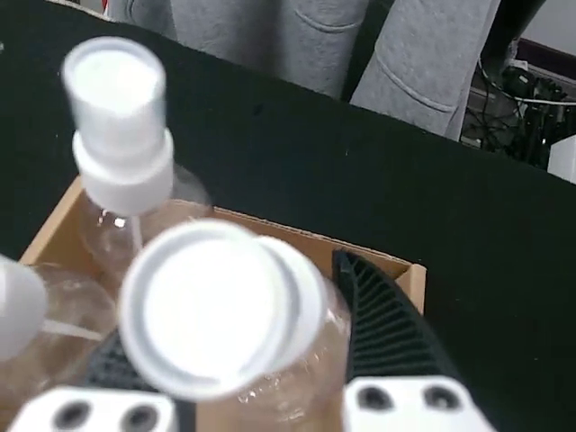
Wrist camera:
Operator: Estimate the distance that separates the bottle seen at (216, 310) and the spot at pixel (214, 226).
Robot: 1.7 cm.
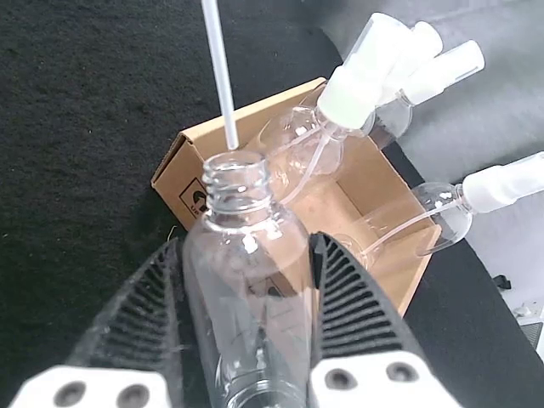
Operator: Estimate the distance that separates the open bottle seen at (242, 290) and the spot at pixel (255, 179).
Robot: 3.3 cm.
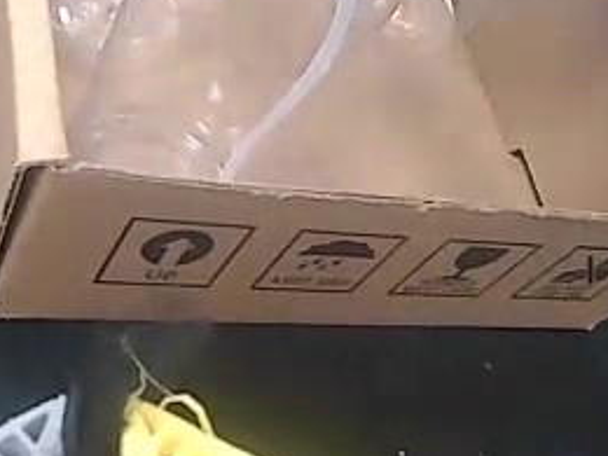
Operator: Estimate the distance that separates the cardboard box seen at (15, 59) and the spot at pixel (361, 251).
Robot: 7.5 cm.
